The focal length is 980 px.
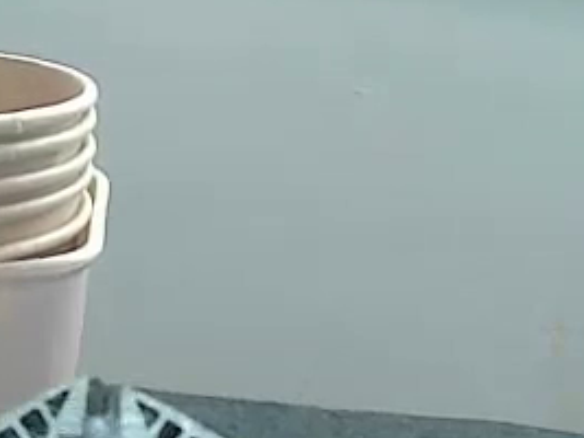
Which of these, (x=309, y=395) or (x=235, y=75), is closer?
(x=235, y=75)

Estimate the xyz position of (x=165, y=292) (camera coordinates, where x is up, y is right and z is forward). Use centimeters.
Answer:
(-3.5, -6.1, 47.0)

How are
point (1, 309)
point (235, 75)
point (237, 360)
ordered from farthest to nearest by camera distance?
1. point (237, 360)
2. point (235, 75)
3. point (1, 309)

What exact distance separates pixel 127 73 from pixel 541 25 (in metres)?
0.18

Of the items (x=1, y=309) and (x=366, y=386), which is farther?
(x=366, y=386)

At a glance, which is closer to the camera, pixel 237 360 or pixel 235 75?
pixel 235 75

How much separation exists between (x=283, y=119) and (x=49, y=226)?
277 millimetres

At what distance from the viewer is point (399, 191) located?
46.6 cm

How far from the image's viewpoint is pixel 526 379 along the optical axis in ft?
1.64

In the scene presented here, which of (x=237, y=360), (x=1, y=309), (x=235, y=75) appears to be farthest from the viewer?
(x=237, y=360)

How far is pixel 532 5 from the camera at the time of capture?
1.455 feet

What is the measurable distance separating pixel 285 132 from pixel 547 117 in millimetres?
117

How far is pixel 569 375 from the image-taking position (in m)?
0.50

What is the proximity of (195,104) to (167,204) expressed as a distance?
49 mm

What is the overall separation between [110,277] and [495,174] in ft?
0.61

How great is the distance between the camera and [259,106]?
1.468 feet

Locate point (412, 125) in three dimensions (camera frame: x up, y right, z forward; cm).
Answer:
(4.2, 5.4, 45.6)

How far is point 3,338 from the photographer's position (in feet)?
0.58

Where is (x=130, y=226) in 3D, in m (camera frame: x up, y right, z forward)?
(-0.004, -0.076, 0.459)

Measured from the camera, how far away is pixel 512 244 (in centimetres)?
47.8

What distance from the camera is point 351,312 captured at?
0.48 meters

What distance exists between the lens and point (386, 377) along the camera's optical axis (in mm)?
492

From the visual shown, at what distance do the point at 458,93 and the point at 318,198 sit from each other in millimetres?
78
